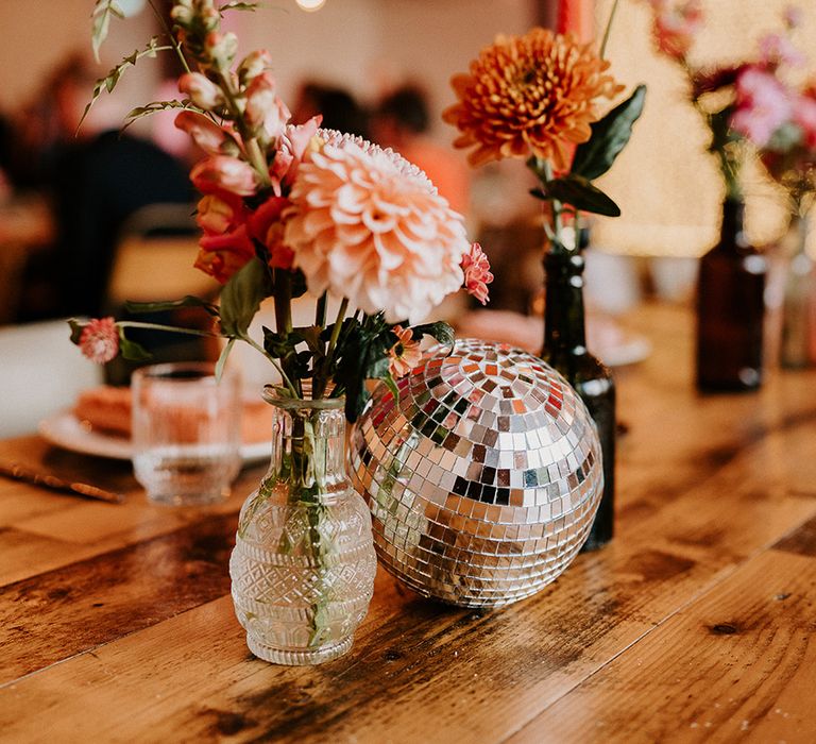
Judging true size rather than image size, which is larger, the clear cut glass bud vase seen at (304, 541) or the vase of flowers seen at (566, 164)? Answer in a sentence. The vase of flowers is larger.
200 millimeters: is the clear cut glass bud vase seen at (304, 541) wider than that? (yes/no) no
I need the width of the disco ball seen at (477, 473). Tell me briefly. roughly 149 millimeters
